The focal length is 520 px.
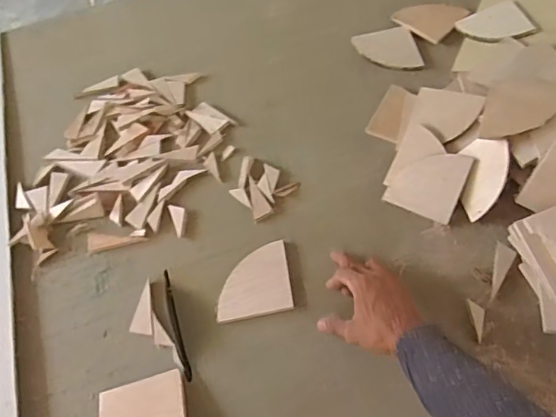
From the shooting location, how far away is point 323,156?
0.776 meters

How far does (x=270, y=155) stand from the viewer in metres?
0.792

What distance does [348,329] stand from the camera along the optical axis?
602mm

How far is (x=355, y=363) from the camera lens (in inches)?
24.22

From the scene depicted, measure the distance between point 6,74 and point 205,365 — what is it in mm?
651

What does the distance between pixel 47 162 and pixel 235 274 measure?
37.0 cm

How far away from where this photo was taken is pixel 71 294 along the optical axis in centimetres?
73.6

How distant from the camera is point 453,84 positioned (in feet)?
2.567

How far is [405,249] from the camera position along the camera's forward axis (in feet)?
2.260

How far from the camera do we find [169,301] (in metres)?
0.704

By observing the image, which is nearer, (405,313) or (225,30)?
(405,313)

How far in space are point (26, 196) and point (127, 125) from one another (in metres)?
0.181

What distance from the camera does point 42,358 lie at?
698 millimetres

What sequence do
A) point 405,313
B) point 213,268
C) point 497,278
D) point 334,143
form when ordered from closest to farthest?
point 405,313
point 497,278
point 213,268
point 334,143

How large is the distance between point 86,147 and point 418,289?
1.813 ft

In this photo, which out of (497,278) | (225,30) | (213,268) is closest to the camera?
(497,278)

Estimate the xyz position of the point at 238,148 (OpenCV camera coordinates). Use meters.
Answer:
(-0.059, -0.092, 0.810)

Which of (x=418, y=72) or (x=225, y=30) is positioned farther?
(x=225, y=30)

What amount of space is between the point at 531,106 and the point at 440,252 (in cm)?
22.6

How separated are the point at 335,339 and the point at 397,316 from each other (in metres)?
0.103

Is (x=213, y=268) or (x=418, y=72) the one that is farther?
(x=418, y=72)

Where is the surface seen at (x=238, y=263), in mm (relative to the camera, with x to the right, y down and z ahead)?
(-52, 74, 712)

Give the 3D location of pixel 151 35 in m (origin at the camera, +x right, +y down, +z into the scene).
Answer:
(-0.238, -0.332, 1.030)
